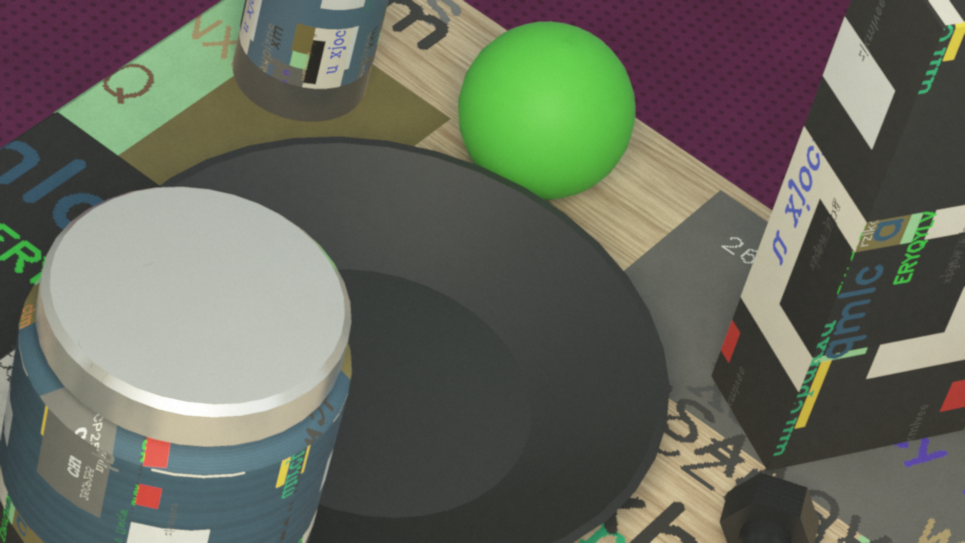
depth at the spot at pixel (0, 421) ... 104 cm
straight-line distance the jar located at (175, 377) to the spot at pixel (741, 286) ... 32 cm
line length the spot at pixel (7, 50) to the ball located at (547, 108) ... 141 cm
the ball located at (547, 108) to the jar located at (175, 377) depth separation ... 25 cm
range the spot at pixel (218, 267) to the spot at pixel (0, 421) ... 18 cm
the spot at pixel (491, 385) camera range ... 108 cm
